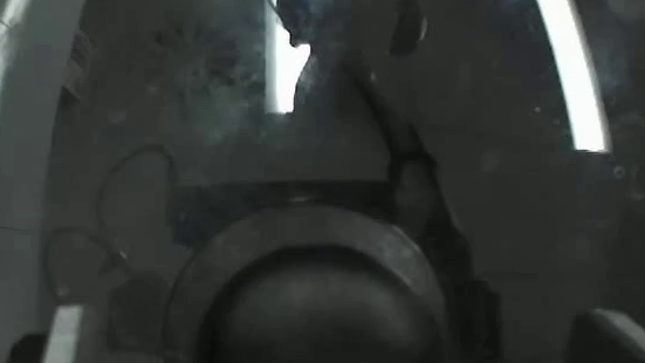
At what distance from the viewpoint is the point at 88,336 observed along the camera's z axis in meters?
0.14

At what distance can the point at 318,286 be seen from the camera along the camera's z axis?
162 mm

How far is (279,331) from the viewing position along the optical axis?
161 mm

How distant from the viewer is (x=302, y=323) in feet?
0.53

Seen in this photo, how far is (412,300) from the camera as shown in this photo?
6.43 inches

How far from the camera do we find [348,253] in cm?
16.5

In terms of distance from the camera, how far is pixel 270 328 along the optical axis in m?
0.16

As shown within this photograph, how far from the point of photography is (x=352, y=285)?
0.16 m
